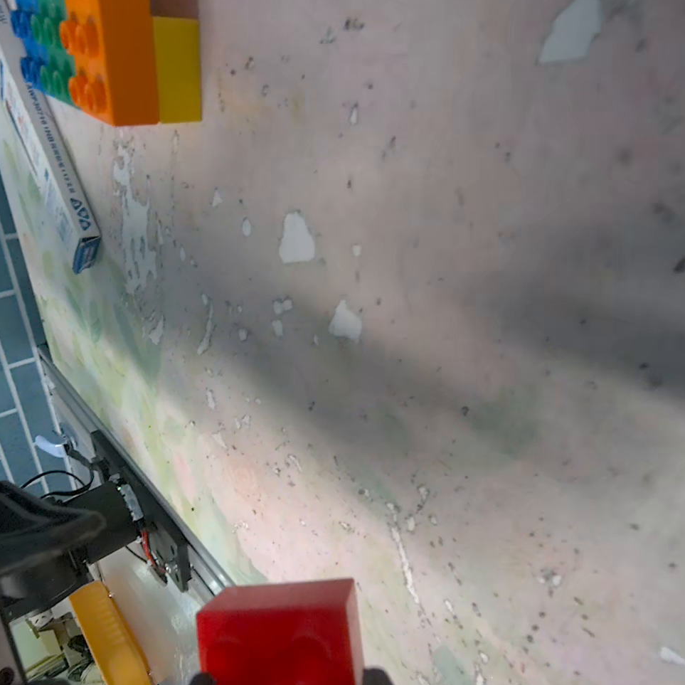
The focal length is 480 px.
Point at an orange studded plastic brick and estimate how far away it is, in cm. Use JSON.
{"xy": [107, 26], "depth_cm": 16.7}
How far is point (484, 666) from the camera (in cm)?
17.6
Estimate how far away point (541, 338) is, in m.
0.122
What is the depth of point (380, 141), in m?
0.141
